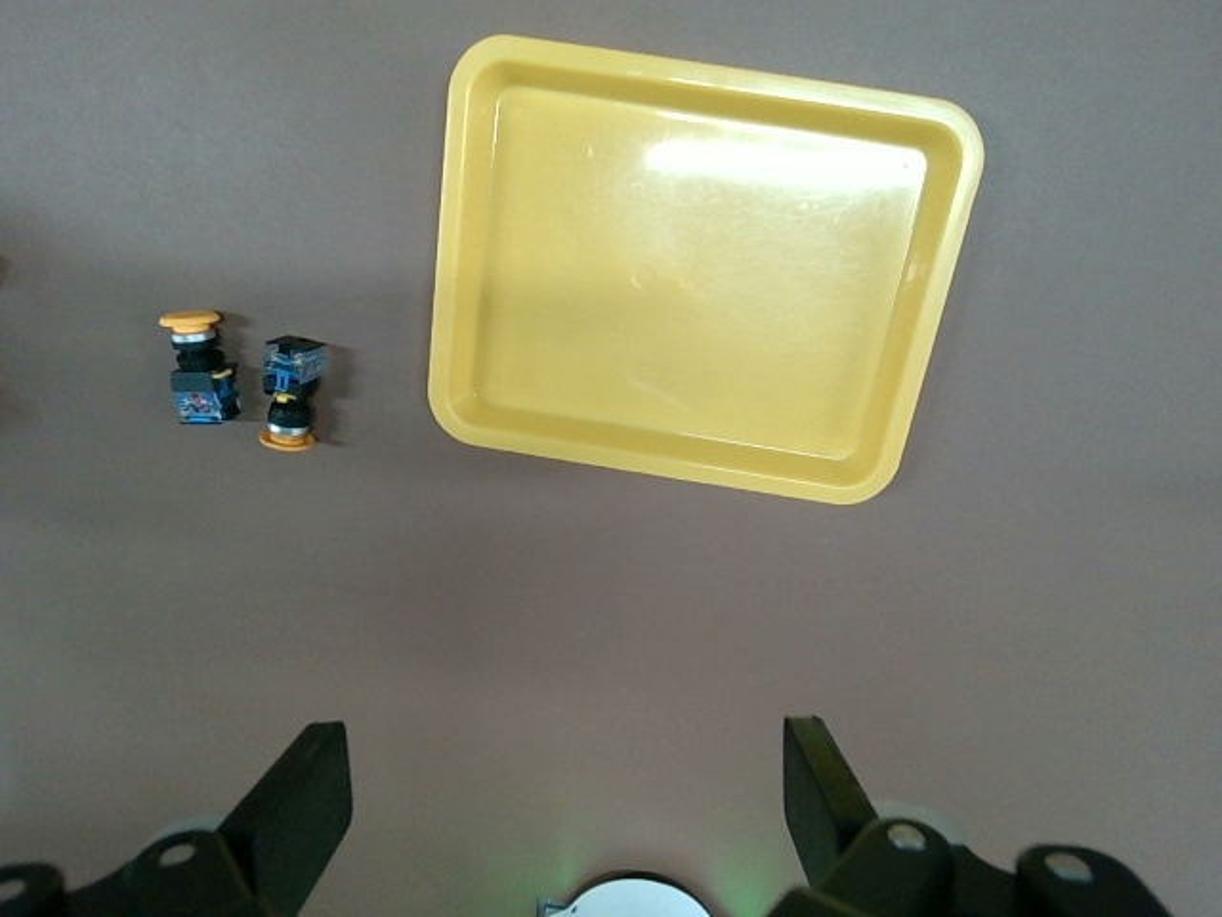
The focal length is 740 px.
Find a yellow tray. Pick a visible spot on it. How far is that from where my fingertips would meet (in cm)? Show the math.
Where the fingertips would meet: pixel (566, 730), depth ≈ 16.4 cm
Yellow tray: pixel (697, 256), depth ≈ 50.2 cm
Forward = object depth - fingertip depth = 50.2 - 16.4 = 33.8 cm
Right of the fingertips ≈ 6.7 cm
Down from the fingertips ≈ -19.9 cm
Straight-line distance = sqrt(forward^2 + right^2 + down^2) = sqrt(33.8^2 + 6.7^2 + (-19.9)^2) = 39.8 cm
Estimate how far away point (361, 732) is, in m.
0.65
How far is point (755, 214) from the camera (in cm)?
49.1
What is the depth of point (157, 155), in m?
0.51
